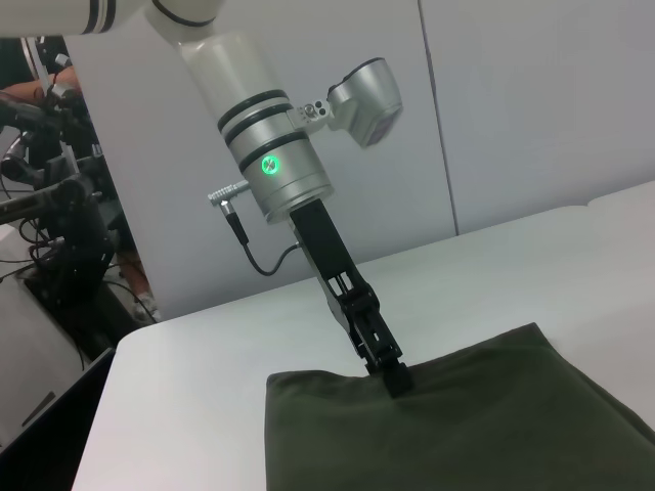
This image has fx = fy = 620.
Input: Quick one: the spot at pixel (x=212, y=191) nearer the lens than the table at (x=193, y=408)?
Output: no
Input: At what distance from the camera does the spot at pixel (x=447, y=460) appear? Report lengths in inches.
Output: It's about 15.0 inches away.
Input: How far into the scene is the spot at pixel (x=360, y=155), counting from the camera? Report lengths in inches.
Output: I'd say 30.2 inches.
Input: Tell me the distance from the viewpoint to the spot at pixel (x=331, y=421). Report lengths in inches.
Output: It's 17.8 inches away.
Input: Is it the spot at pixel (x=478, y=92) or the spot at pixel (x=579, y=319) that's closer to the camera?
Output: Closer: the spot at pixel (x=579, y=319)
Input: I need to know if the spot at pixel (x=344, y=343) is closer than 32 inches to the camera.
Output: yes
Input: Measure how far the spot at pixel (x=344, y=343) and the table at (x=193, y=408) are from each other. Report lengths in inches.
Output: Around 5.7 inches.
